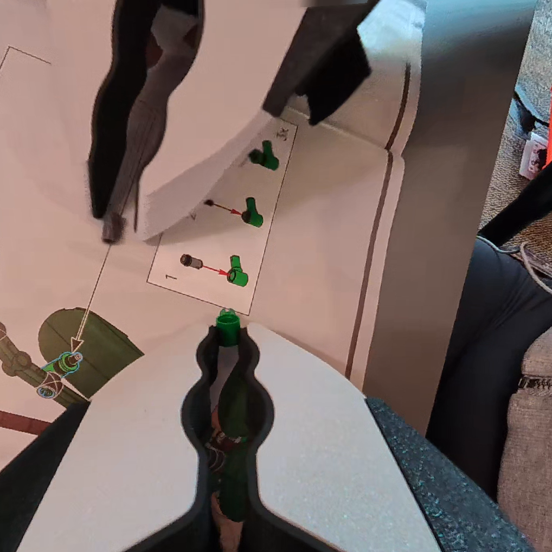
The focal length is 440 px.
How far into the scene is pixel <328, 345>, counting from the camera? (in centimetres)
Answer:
Maybe 16.2 centimetres.
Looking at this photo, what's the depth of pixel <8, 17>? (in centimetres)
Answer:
Maybe 16.4 centimetres.
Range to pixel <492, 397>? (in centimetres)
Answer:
Somewhere near 27.1 centimetres.
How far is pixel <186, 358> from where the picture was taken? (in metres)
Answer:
Its depth is about 0.106 metres.
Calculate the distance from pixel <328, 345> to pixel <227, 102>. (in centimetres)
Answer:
8.6 centimetres or so.
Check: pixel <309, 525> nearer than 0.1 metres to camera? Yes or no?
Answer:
yes
